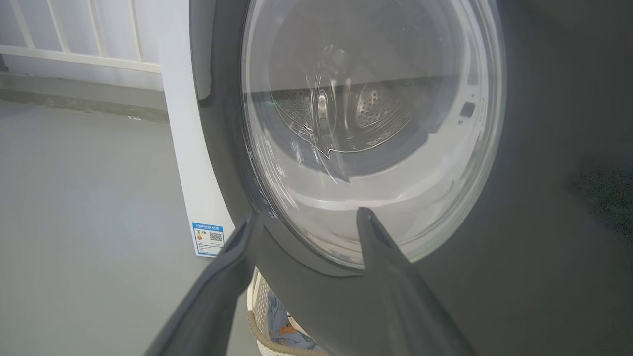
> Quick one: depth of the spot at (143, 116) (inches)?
45.0
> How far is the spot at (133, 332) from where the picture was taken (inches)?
17.4
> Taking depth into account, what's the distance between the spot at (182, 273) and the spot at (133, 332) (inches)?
5.3
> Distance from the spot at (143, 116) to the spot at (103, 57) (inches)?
11.7
